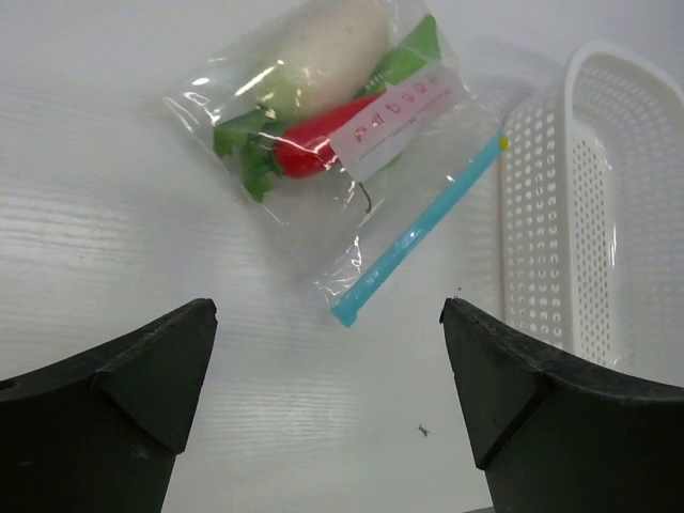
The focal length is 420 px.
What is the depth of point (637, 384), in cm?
7.4
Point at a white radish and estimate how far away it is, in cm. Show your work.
Pixel: (319, 64)
Edge pixels: (289, 26), (359, 89)
Apparent span = √((359 − 289)² + (89 − 26)²) = 94 px
Physical span ≈ 6.4 cm
Distance from the camera = focal length × physical span / apparent span = 420 × 6.4 / 94 = 28.6 cm
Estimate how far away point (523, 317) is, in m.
0.361
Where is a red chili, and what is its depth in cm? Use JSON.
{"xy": [302, 150], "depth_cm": 24.6}
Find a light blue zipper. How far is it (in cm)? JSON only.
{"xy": [359, 293], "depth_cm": 27.7}
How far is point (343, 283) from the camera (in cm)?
30.6
